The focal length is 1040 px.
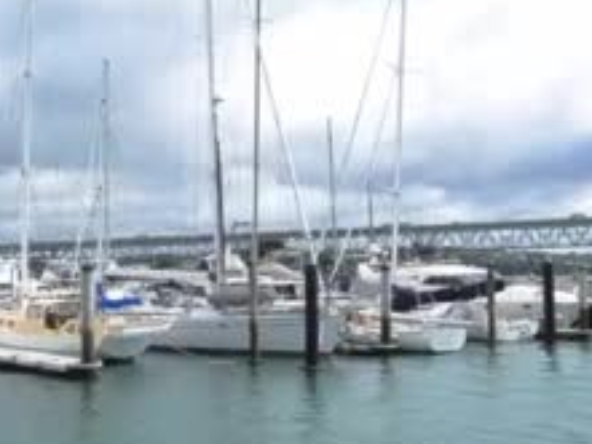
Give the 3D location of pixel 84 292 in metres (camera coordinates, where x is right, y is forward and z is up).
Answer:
(-7.11, 34.54, -2.39)

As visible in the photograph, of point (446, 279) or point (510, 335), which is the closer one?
point (510, 335)

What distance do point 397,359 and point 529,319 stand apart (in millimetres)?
18485

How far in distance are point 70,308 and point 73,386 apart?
10.2 meters

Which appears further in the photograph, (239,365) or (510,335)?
(510,335)

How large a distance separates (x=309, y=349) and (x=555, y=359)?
11731mm

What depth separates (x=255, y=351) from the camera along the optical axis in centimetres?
4143

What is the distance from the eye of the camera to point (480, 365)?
139ft

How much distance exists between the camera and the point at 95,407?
1155 inches

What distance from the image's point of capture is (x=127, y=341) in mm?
38307

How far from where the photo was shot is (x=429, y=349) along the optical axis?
46.1 m

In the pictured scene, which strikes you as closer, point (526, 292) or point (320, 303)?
point (320, 303)

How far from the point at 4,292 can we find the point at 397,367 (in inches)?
1370

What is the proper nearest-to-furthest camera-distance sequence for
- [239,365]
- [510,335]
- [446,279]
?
[239,365] < [510,335] < [446,279]

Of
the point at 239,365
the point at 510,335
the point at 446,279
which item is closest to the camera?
the point at 239,365

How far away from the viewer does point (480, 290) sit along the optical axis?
63522mm

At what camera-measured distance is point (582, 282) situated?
60.3m

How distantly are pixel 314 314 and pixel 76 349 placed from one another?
942 cm

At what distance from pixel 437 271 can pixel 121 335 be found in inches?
1180

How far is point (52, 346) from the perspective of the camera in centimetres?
3767

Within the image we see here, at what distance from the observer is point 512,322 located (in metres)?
55.8

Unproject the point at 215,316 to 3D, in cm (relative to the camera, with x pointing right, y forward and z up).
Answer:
(-347, 4459, -410)
